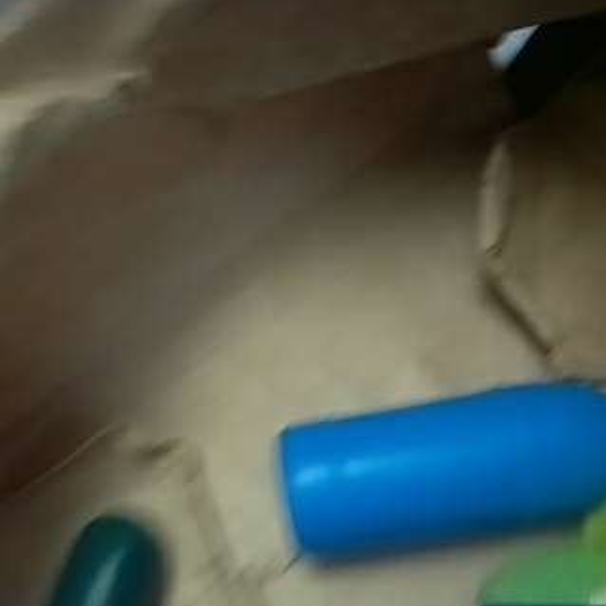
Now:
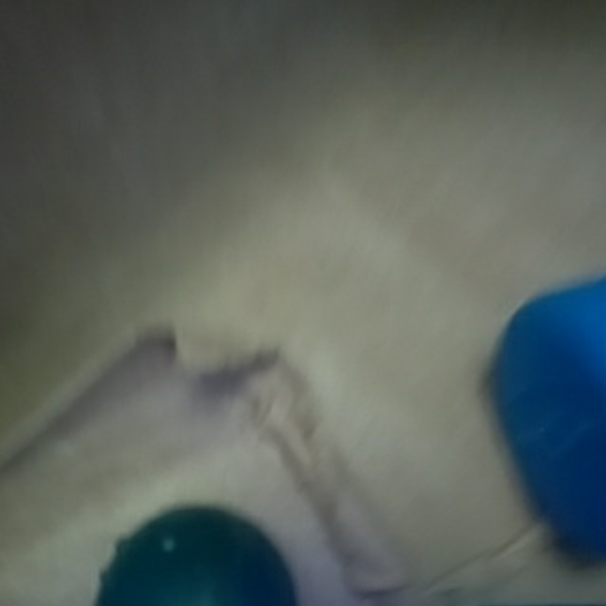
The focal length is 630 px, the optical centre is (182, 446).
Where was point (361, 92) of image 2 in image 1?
[254, 309]
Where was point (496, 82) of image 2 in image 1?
[330, 305]
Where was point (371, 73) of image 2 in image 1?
[261, 299]
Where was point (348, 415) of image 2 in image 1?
[219, 476]
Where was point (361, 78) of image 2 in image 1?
[256, 302]
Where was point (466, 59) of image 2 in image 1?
[315, 292]
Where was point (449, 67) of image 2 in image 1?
[305, 296]
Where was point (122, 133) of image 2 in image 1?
[127, 328]
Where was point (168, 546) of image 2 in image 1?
[109, 522]
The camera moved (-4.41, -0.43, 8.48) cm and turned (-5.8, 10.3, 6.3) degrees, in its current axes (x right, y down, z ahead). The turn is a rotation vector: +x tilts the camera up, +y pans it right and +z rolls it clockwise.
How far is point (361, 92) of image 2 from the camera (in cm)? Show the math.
In image 1: (254, 309)
Lens distortion: too large to triangulate
Depth by eye ≈ 9.3 cm
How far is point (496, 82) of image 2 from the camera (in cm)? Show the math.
In image 1: (330, 305)
Lens distortion: too large to triangulate
Depth by eye ≈ 9.3 cm
